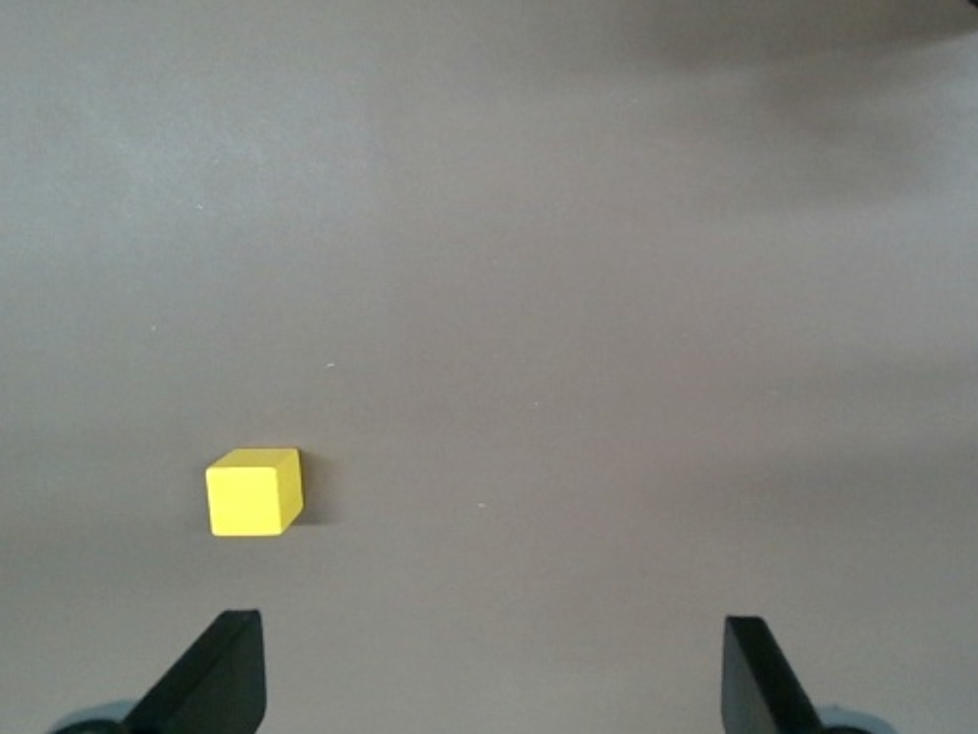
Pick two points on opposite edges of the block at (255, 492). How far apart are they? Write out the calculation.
Real span ≈ 6.5 cm
Endpoints: (207, 492), (302, 492)
Apparent span = 302 - 207 = 95 px
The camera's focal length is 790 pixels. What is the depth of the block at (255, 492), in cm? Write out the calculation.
Depth = focal length * real span / apparent span = 790 * 6.5 / 95 = 54.1 cm
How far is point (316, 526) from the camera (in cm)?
58.9
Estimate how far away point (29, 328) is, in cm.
56.8
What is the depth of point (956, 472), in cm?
57.6
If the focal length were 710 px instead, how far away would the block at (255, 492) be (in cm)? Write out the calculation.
Depth = focal length * real span / apparent span = 710 * 6.5 / 95 = 48.6 cm
